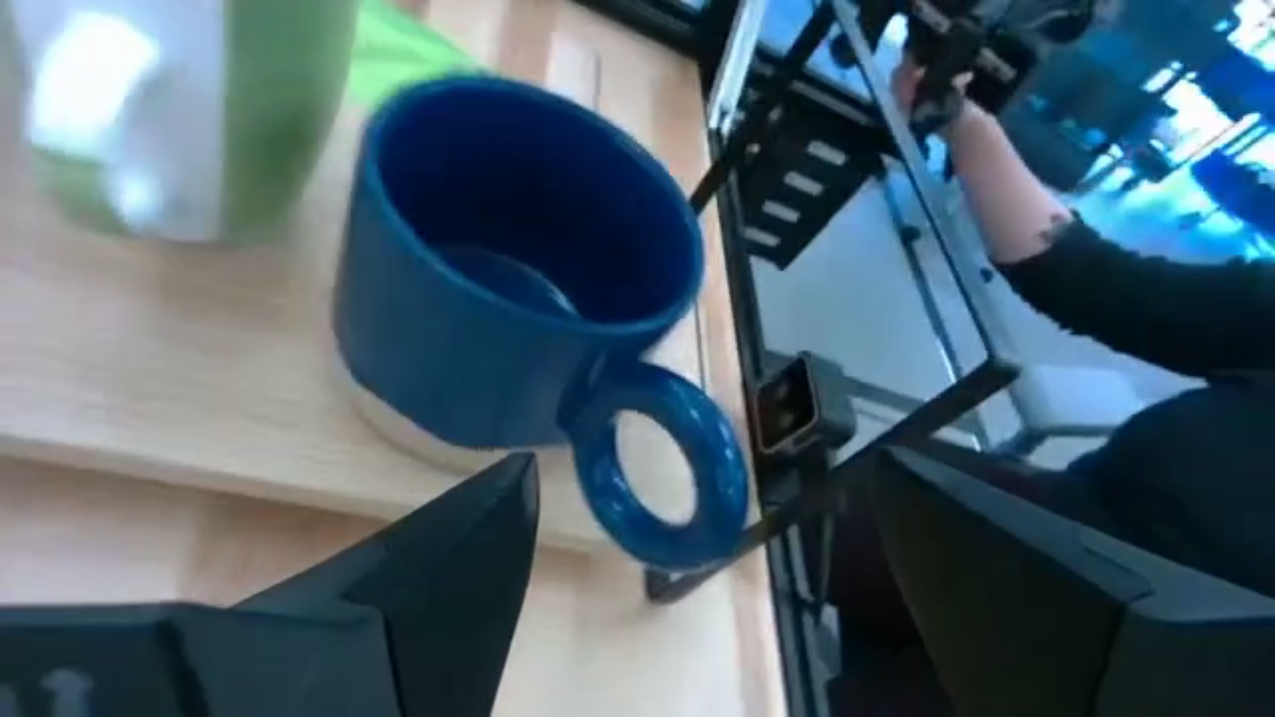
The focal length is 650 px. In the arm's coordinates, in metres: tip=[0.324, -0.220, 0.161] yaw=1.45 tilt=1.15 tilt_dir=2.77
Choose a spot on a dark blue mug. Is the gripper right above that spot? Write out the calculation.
Dark blue mug: at (518, 279)
Where the gripper would land: (441, 709)
Offset right in the picture ≈ -0.017 m (measured parallel to the ground, though from here the point appears right of the landing spot)
Offset up in the picture ≈ 0.142 m
Picture right, in the arm's axes = (cos(yaw), sin(yaw)) = (cos(1.45), sin(1.45)) = (0.121, 0.993)
Picture up, in the arm's axes = (-sin(yaw), cos(yaw)) = (-0.993, 0.121)
Move = offset right · picture right + offset up · picture up = -0.017 · (0.121, 0.993) + 0.142 · (-0.993, 0.121) = (-0.143, 0.000) m
New position = tip + move = (0.324, -0.220) + (-0.143, 0.000) = (0.181, -0.220) m
Length of the move = √((-0.143)² + 0.000²) = 0.143 m
Lined up (within 0.02 m)? 0.143 ≥ 0.02, so no
